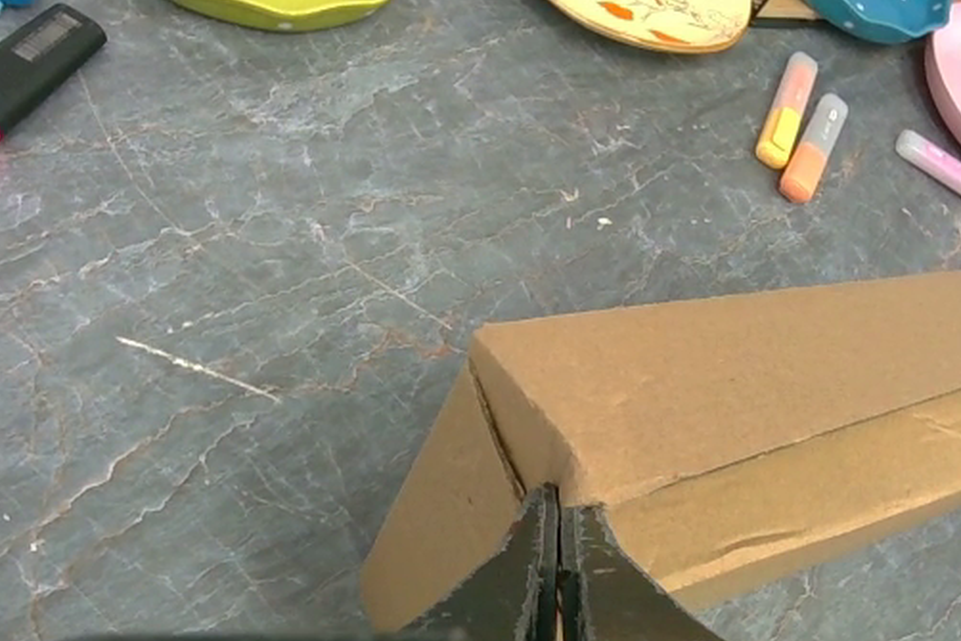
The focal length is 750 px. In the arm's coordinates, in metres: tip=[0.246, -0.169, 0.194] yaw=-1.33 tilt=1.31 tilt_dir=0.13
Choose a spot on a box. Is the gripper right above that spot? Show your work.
Box: pixel (753, 437)
Going straight down, the gripper lands at: (561, 505)
Error right in the picture ≈ 0.037 m
Error up in the picture ≈ 0.015 m
Picture right, in the arm's axes = (cos(yaw), sin(yaw)) = (cos(-1.33), sin(-1.33)) = (0.238, -0.971)
Picture up, in the arm's axes = (-sin(yaw), cos(yaw)) = (0.971, 0.238)
Move = error right · picture right + error up · picture up = 0.037 · (0.238, -0.971) + 0.015 · (0.971, 0.238) = (0.023, -0.032) m
Target = tip + move = (0.246, -0.169) + (0.023, -0.032) = (0.269, -0.201) m
Length of the move = √(0.023² + (-0.032)²) = 0.039 m
Lined up (within 0.02 m)? 0.039 ≥ 0.02, so no
